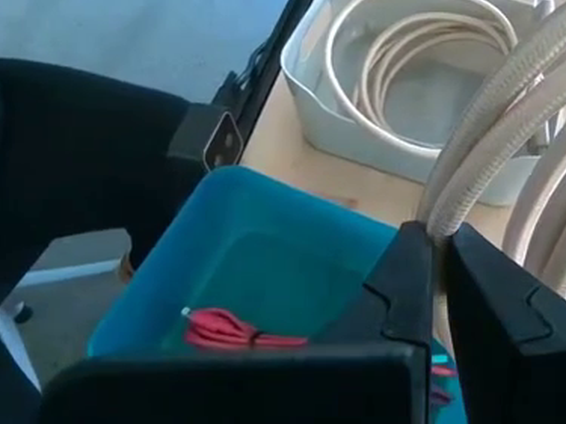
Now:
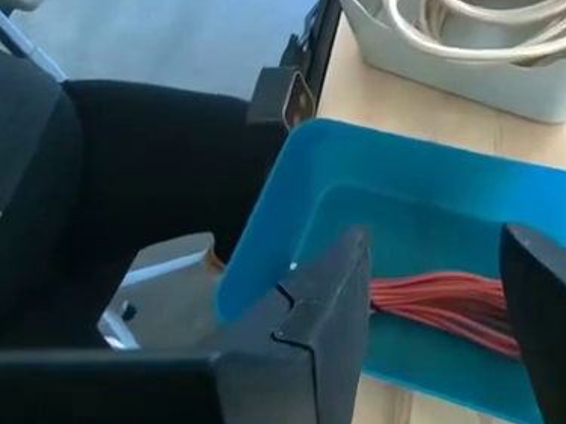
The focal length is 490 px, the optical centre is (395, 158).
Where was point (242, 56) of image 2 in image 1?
[194, 64]
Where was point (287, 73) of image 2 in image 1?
[216, 113]
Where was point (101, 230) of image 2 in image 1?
out of view
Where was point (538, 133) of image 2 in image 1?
hidden
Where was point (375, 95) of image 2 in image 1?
[306, 144]
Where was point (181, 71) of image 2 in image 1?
[127, 69]
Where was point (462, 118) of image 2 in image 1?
[387, 180]
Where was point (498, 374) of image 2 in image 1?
out of view
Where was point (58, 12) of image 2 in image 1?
out of view
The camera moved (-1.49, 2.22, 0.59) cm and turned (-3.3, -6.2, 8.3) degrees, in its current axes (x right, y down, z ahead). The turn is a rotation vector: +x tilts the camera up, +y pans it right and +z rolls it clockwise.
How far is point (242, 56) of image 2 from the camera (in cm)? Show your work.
In image 1: (194, 64)
Lens distortion: small
With the camera's turn undone = (194, 64) rotated by (3.3, 6.2, -8.3) degrees = (239, 64)
Disparity in y = 64 - 56 = 8 px, too small to triangulate
Estimated depth ~ 144.6 cm
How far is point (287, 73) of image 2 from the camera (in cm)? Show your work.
In image 1: (216, 113)
Lens distortion: small
With the camera's turn undone = (216, 113) rotated by (3.3, 6.2, -8.3) degrees = (267, 108)
Disparity in y = 108 - 73 = 35 px
Pixels from centre = 108 - 158 = -50 px
Depth = (focal length * move down - pixels from centre * move ahead) / disparity = (490 * 2.22 - (-50) * 0.59) / 35 = (1087.8 - (-29.5)) / 35 = 1117.3 / 35 = 31.9 cm
